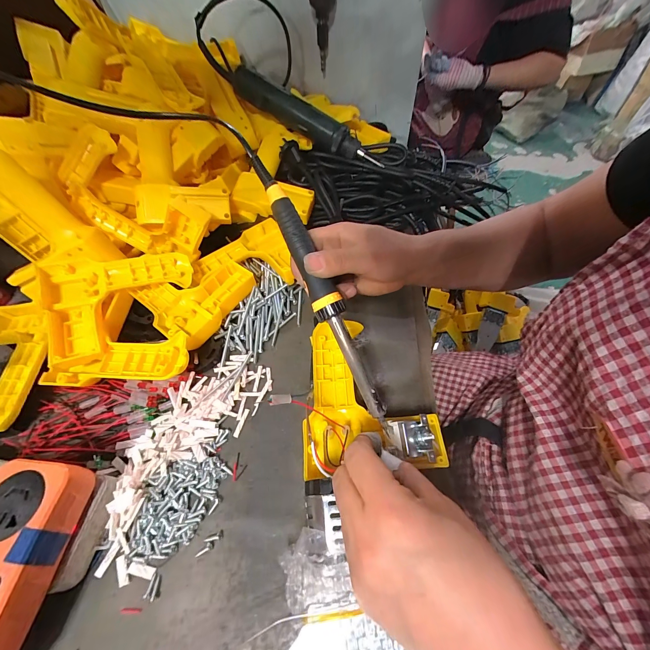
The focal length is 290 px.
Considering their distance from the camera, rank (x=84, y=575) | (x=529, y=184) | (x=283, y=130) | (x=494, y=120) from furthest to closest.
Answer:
(x=529, y=184), (x=494, y=120), (x=283, y=130), (x=84, y=575)

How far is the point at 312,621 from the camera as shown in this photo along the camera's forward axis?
0.18m

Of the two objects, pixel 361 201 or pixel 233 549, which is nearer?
pixel 233 549

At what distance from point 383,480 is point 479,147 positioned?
3.976ft

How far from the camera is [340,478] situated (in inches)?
6.90

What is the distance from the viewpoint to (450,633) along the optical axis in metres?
0.12

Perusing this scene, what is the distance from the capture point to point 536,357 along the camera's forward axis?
240 mm

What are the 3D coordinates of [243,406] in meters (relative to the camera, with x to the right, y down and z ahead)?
(-0.084, 0.083, 0.295)

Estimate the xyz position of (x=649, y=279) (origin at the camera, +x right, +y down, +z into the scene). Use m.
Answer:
(0.191, -0.027, 0.170)

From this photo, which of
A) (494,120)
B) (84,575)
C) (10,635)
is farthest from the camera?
(494,120)

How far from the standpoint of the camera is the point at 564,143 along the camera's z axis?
80.70 inches

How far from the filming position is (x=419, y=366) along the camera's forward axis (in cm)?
31.4

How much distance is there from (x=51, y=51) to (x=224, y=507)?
62.4 cm

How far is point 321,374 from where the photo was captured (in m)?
0.28

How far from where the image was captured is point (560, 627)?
0.22m

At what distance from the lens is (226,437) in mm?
280

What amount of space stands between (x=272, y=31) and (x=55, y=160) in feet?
1.24

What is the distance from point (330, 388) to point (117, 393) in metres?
0.23

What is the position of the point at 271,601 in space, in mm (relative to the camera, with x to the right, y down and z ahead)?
(-39, 201, 209)

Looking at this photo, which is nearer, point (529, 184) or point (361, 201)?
point (361, 201)

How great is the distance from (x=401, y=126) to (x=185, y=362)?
572 millimetres

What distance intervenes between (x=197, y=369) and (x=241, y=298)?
98 mm

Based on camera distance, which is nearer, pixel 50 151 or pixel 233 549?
pixel 233 549
